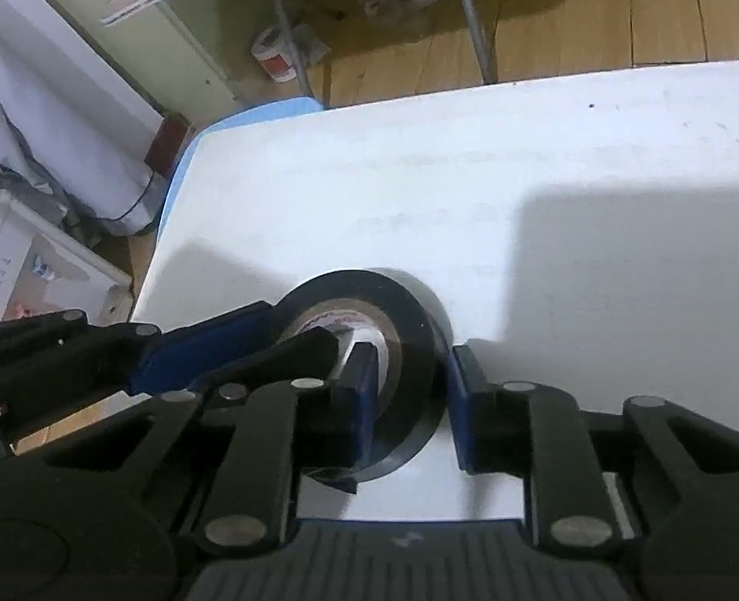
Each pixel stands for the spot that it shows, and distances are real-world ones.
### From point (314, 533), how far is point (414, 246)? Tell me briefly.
Roughly 0.157 metres.

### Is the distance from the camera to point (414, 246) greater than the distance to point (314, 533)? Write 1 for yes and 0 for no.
1

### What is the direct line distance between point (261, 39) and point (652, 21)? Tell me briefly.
Straight line: 0.798 metres.

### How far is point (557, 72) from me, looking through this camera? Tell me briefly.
That's 0.918 metres.

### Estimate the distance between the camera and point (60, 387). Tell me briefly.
It's about 0.169 metres away.

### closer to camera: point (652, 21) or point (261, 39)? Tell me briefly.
Point (652, 21) is nearer.

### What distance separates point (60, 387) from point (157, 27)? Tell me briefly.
About 1.036 metres apart.

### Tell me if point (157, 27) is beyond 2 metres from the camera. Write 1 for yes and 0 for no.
0

